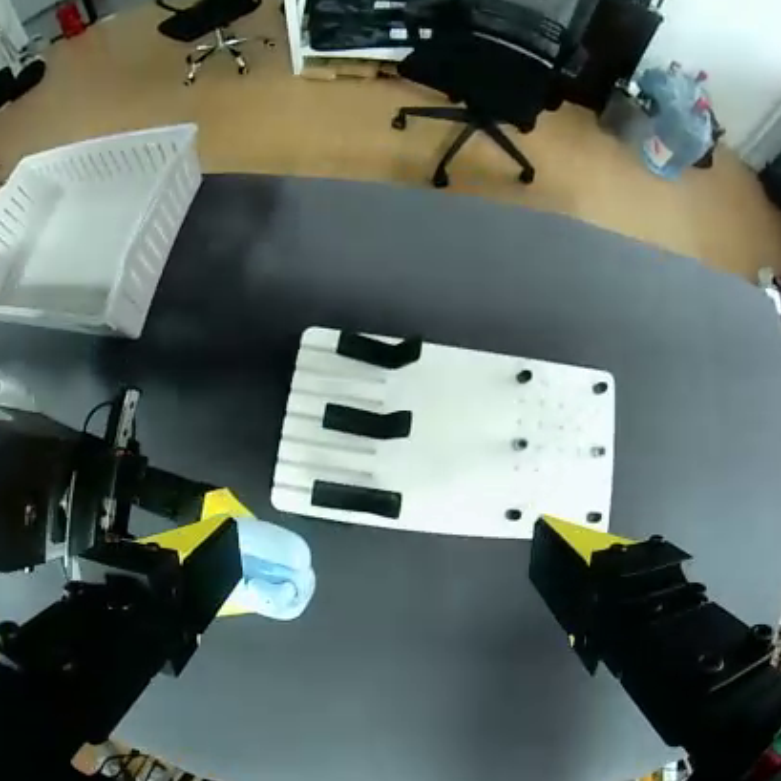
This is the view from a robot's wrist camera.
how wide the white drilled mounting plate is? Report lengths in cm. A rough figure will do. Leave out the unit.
16
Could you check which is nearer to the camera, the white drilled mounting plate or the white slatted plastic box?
white drilled mounting plate
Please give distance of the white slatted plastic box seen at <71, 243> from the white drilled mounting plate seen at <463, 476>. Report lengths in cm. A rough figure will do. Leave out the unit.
55
